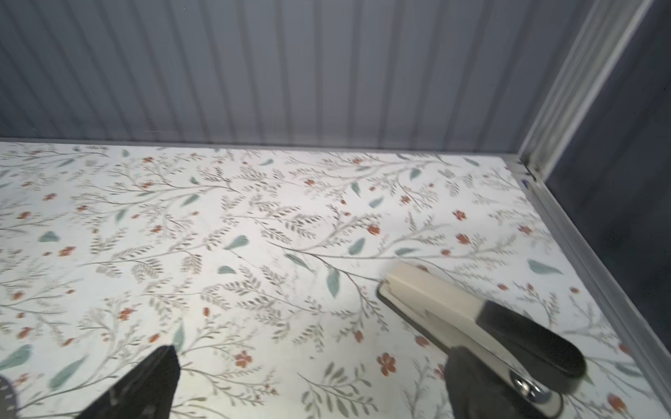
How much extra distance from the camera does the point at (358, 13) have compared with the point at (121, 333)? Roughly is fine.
131mm
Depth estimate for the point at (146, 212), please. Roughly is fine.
372mm
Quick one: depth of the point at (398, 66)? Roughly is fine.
430mm
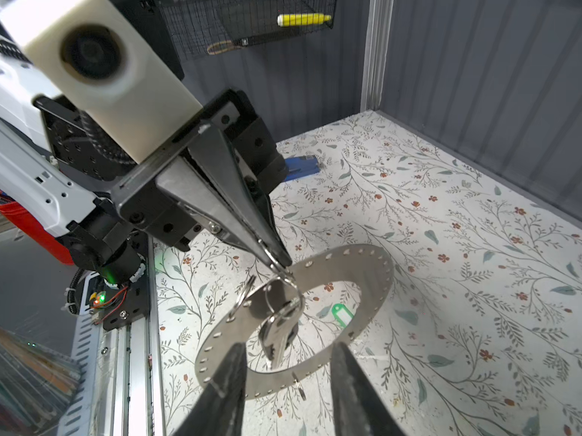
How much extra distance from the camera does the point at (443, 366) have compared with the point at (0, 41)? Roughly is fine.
111mm
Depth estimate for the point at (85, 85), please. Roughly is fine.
97mm
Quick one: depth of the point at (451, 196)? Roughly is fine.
521mm
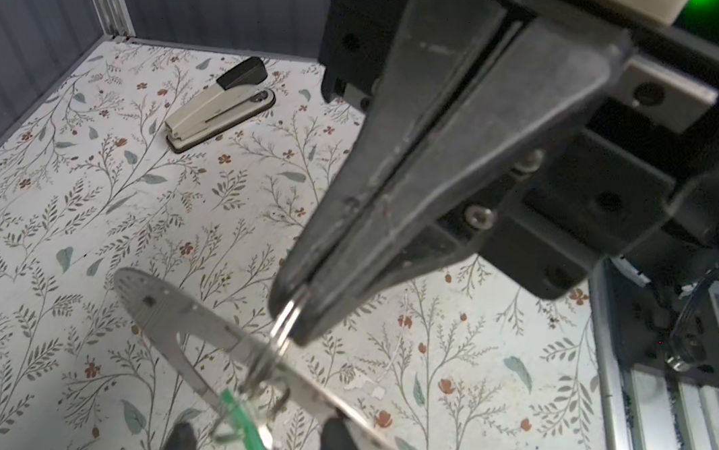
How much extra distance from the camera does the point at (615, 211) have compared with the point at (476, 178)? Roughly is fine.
37mm
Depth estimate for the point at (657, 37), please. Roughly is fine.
119mm
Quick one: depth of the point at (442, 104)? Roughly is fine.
100mm
